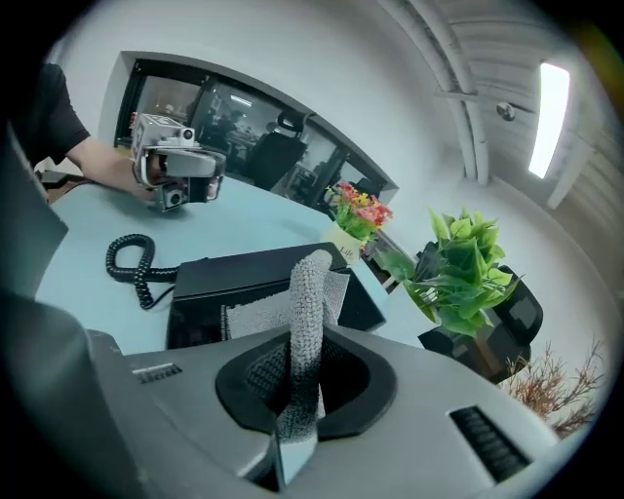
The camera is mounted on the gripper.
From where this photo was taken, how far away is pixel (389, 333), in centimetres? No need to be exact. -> 25cm.
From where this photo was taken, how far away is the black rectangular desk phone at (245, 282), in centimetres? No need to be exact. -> 14cm.
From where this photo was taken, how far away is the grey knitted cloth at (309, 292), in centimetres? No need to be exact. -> 8cm.
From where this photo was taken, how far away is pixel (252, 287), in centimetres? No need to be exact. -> 14cm.
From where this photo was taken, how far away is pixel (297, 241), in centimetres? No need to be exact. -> 40cm.
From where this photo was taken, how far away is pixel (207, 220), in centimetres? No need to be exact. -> 27cm.
